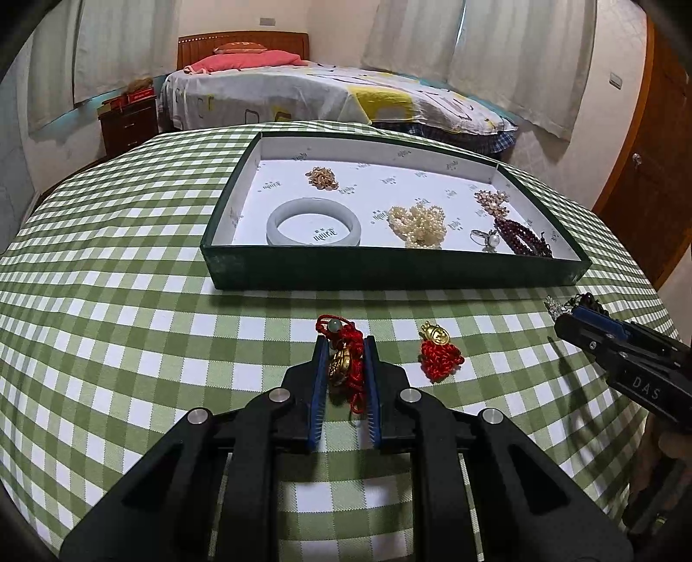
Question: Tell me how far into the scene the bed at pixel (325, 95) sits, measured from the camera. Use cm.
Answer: 49.6

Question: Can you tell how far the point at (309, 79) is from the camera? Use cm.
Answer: 50.8

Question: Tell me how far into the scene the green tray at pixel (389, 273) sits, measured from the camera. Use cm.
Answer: 15.4

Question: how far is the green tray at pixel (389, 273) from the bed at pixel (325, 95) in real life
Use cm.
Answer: 53.8

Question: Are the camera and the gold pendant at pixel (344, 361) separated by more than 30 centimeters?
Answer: no

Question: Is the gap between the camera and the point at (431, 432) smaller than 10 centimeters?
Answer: yes

